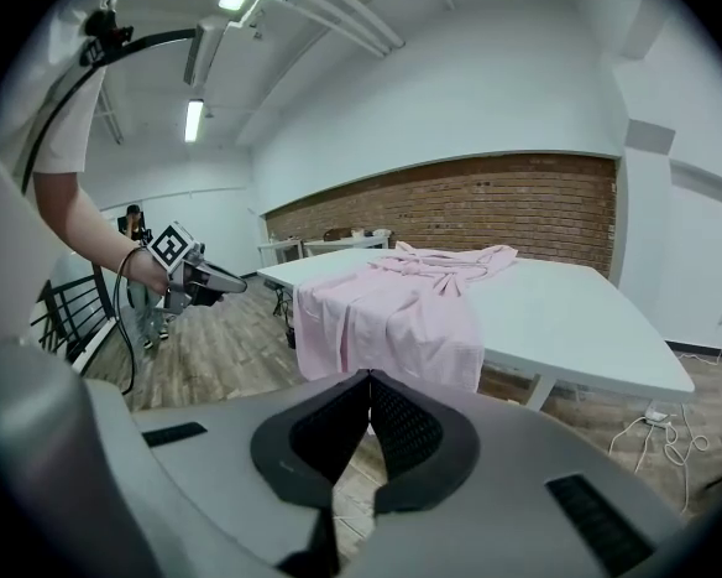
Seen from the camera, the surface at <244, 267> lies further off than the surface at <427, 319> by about 3.72 m.
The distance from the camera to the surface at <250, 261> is 4.06 m.
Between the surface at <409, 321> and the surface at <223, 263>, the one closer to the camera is the surface at <409, 321>.
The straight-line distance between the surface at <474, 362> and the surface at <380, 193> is 2.05 m.
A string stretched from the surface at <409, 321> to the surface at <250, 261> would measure 4.70 m.
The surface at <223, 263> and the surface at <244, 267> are 0.49 m apart.
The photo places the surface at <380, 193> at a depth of 1.90 m.
